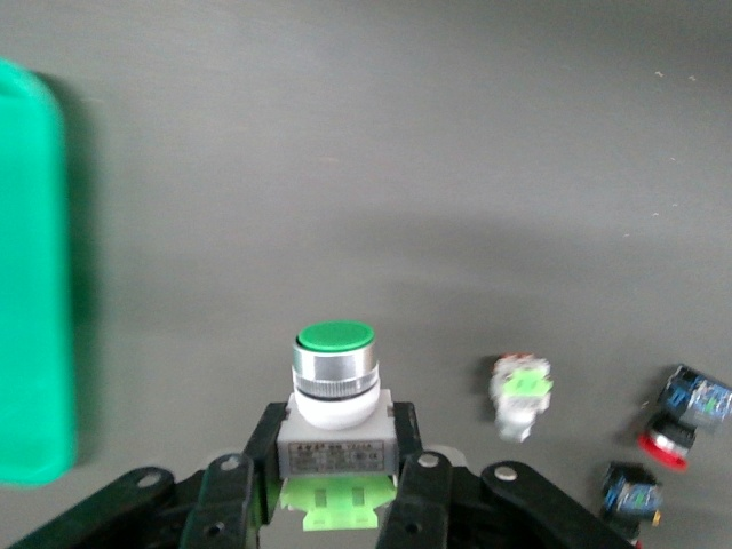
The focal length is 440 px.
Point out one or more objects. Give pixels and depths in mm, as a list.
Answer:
- green button (333, 394): 138 mm

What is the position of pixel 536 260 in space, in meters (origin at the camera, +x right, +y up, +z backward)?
(0.127, 0.015, -0.335)

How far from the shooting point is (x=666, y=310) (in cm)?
34.6

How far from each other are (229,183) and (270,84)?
75 mm

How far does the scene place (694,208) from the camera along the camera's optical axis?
32.1cm

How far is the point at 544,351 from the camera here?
0.358 m

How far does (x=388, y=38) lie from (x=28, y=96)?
246 mm

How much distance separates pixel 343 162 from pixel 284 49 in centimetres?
8.3

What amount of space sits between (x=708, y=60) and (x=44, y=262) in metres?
0.495

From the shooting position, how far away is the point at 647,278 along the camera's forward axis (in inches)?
13.30

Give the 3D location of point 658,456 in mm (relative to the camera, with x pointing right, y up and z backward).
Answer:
(236, -145, -360)

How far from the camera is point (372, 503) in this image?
0.144 metres

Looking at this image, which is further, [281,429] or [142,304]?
[142,304]

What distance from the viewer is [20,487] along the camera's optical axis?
0.410m

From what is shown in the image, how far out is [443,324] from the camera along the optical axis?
352 mm

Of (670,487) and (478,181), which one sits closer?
(478,181)

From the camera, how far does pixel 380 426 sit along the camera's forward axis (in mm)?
143
